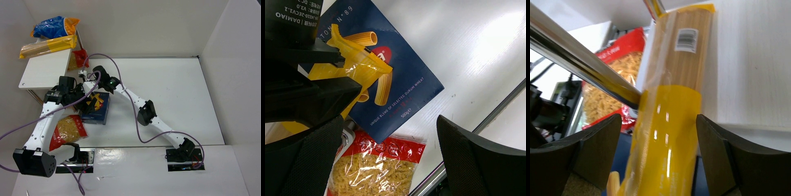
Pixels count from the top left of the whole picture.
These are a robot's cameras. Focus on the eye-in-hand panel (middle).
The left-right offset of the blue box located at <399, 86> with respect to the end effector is 12mm right.
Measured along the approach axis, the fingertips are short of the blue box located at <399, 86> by 83mm.
